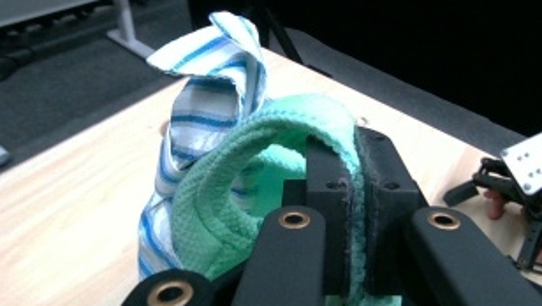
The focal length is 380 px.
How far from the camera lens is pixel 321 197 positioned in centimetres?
7.8

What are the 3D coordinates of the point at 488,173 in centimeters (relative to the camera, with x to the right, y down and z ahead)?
(25.5, 2.4, 42.5)

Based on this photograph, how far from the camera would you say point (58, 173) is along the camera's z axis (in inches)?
18.16

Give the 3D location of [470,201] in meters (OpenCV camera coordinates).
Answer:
(0.251, 0.061, 0.459)

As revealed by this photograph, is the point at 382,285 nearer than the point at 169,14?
Yes

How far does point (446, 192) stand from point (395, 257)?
0.44m

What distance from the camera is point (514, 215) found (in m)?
0.45

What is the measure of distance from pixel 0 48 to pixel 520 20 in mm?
2104

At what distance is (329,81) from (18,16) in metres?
1.54

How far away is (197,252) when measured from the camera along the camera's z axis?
0.12 m

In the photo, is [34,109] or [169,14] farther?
[169,14]

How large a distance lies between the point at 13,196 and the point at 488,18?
115.5 centimetres

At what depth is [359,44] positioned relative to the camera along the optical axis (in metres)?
1.43

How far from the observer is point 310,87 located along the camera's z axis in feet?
2.02

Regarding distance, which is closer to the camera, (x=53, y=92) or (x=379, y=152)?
(x=379, y=152)

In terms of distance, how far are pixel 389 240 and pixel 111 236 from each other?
382 mm

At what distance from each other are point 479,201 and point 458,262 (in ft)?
1.53

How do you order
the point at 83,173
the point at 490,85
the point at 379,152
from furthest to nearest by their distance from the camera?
1. the point at 490,85
2. the point at 83,173
3. the point at 379,152

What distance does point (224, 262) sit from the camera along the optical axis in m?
0.12

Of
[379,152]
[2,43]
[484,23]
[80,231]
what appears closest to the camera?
[379,152]

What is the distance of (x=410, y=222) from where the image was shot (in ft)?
0.23

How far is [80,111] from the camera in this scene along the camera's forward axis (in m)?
1.59

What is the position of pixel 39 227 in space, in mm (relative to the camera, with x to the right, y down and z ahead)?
(-230, 74, 411)
